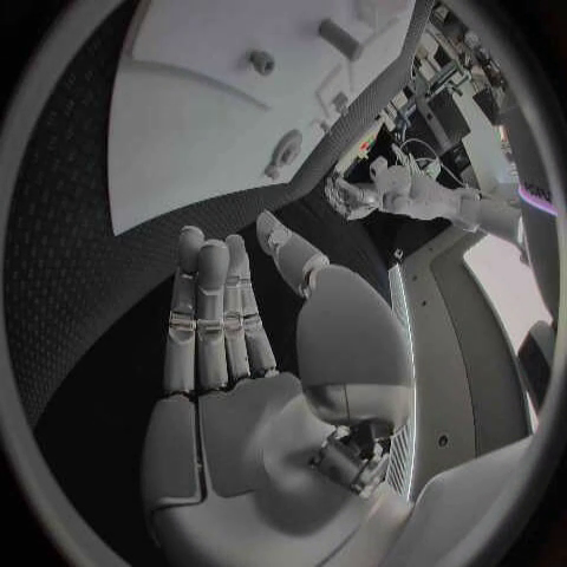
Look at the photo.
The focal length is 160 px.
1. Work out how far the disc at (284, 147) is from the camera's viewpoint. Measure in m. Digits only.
0.203
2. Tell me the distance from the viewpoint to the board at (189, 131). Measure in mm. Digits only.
88
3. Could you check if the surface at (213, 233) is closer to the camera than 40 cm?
Yes.
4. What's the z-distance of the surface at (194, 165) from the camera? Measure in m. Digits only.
0.120
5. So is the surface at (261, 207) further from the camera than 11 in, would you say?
Yes.
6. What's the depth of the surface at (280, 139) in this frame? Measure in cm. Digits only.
19.8
